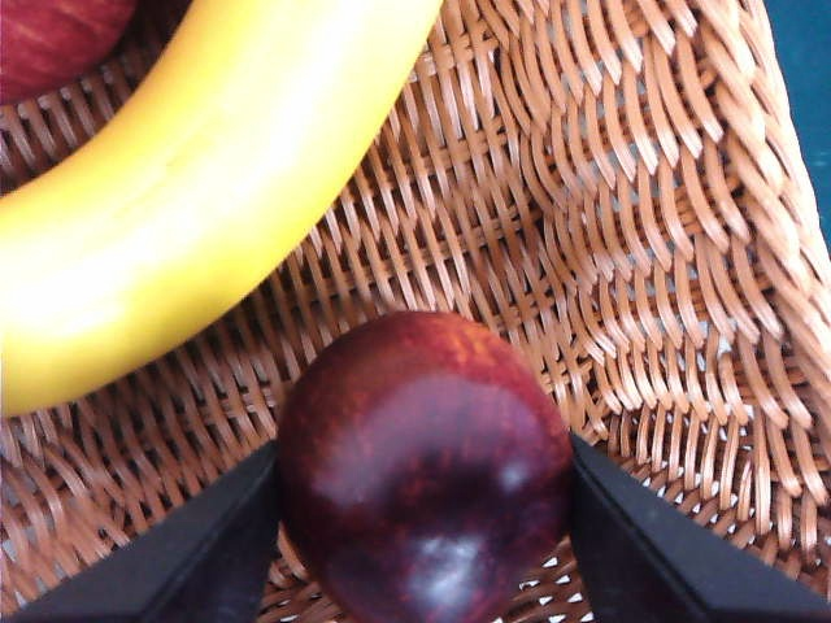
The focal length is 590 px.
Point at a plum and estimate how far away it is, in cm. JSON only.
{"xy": [425, 469], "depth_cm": 9.3}
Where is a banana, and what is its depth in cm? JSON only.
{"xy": [170, 195], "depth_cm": 10.6}
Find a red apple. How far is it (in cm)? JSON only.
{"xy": [52, 39], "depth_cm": 10.4}
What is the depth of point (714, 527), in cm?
13.7
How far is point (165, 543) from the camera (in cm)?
8.2
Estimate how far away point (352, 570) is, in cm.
9.5
